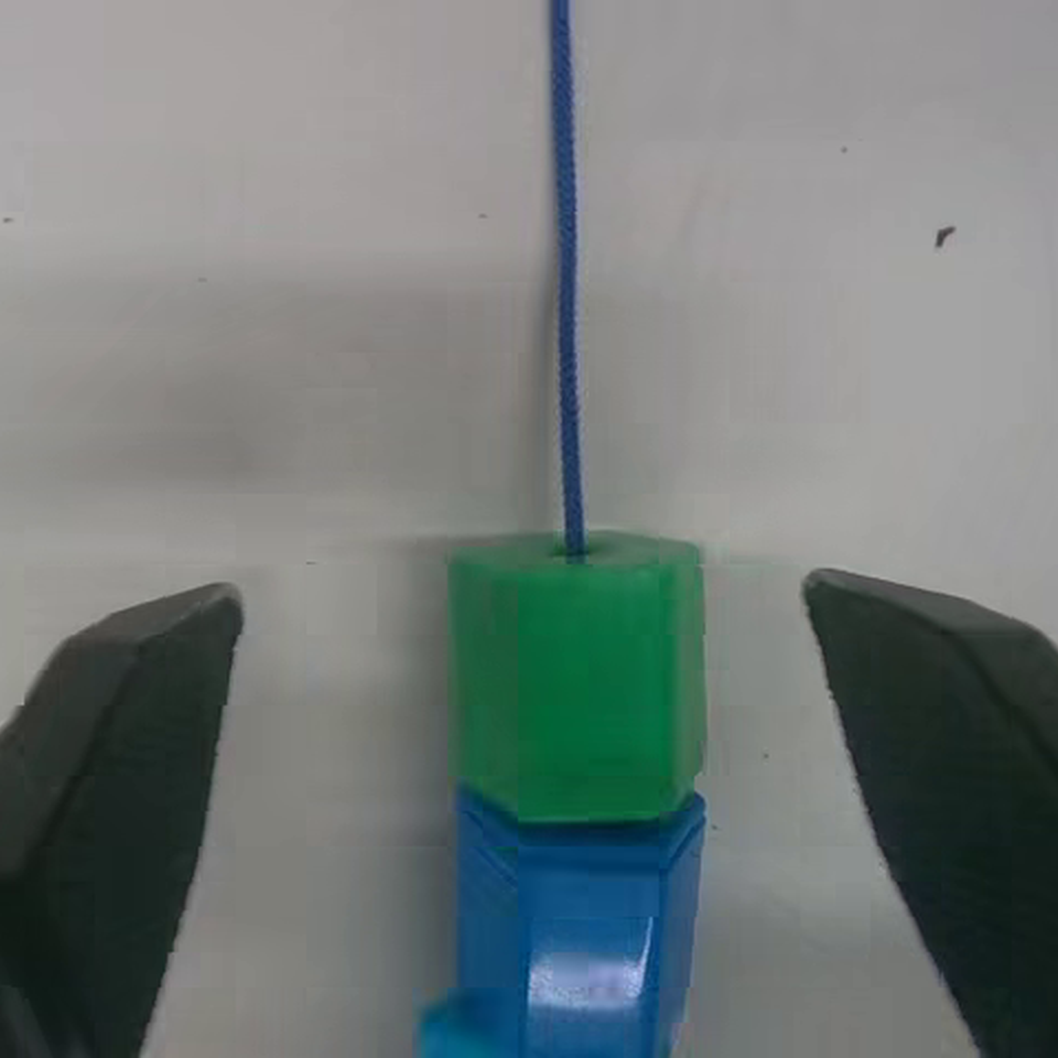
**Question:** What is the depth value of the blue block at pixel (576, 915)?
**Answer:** 3.8 inches

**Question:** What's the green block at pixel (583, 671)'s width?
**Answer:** 1.2 inches

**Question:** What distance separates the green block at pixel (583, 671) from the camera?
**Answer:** 3.8 inches

